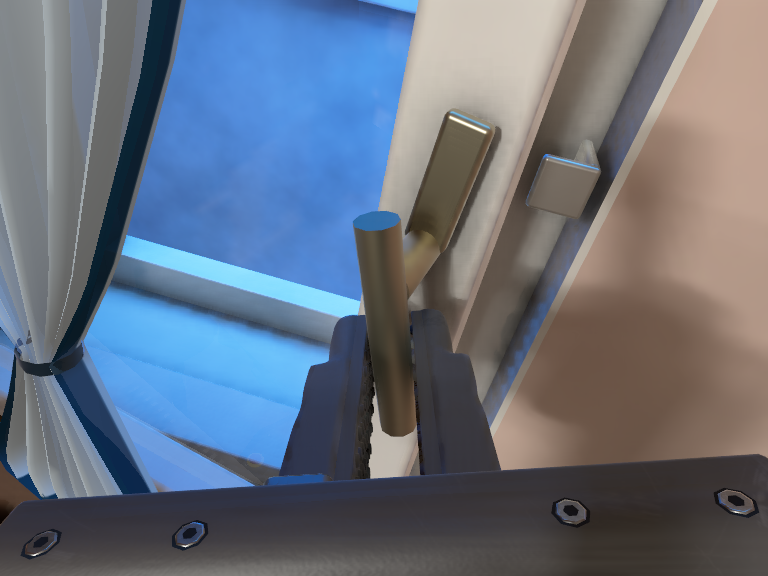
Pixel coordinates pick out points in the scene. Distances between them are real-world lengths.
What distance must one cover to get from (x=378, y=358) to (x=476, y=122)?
0.225ft

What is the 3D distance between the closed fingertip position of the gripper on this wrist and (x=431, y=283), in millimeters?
27

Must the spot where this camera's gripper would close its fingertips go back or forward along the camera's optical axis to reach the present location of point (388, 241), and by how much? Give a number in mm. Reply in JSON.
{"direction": "back", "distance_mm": 41}

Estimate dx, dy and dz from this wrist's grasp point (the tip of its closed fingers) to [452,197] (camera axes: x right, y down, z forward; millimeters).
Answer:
(17, -42, -19)

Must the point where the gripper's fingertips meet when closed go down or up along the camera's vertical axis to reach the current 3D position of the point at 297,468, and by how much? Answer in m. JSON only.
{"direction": "down", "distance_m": 0.018}

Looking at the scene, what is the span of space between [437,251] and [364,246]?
1.45 inches

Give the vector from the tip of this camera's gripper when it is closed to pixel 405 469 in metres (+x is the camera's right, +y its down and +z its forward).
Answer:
(0.008, 0.071, 0.082)

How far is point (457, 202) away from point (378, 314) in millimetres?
40

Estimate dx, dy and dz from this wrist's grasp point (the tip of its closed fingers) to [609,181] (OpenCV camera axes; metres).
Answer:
(0.089, -0.060, 0.042)

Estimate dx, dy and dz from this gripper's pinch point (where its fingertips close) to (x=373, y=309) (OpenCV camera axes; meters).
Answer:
(-0.005, -0.011, -0.030)

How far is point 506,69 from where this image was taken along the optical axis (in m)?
0.13

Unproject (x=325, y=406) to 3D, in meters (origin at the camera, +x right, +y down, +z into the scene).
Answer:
(-0.013, 0.027, 0.114)

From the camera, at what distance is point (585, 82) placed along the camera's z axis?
0.22m

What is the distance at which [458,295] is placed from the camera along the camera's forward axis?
6.94 inches

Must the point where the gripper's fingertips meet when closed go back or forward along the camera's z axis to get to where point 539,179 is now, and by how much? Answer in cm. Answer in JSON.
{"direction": "forward", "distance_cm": 4.8}

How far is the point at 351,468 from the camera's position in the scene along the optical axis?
0.10 meters

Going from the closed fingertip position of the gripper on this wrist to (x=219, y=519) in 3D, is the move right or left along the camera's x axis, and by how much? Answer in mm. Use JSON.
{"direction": "left", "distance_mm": 25}

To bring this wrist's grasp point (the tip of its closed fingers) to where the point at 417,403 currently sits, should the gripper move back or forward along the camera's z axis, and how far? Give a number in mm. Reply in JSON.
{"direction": "back", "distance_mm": 41}

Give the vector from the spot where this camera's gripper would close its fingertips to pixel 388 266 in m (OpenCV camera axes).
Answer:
(-0.002, -0.022, -0.037)

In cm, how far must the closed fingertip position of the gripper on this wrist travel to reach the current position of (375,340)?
2.5
